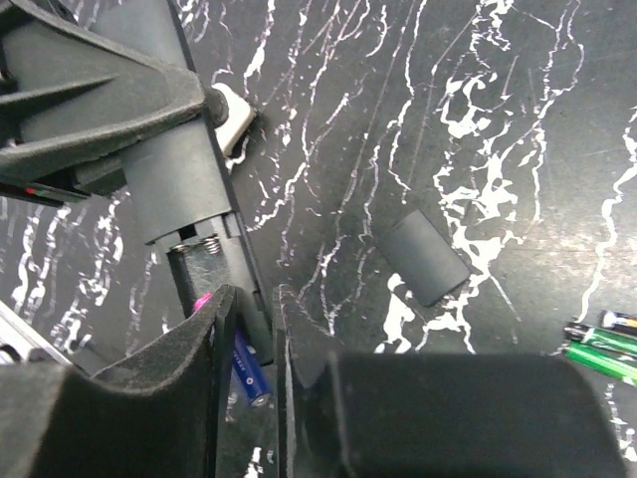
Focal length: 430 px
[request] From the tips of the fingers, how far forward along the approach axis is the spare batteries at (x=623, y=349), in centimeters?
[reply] 1.5 cm
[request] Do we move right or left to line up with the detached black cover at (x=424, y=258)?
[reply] right
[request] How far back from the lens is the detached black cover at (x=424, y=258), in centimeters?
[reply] 28.1 cm
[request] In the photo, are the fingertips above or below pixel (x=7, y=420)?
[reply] above
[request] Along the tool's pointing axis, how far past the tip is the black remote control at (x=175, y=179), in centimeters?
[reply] 3.6 cm
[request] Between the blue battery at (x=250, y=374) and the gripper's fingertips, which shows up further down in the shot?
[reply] the blue battery at (x=250, y=374)
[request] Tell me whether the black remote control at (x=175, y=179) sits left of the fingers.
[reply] yes
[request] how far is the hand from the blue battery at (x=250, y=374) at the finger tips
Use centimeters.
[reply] 2.7 cm
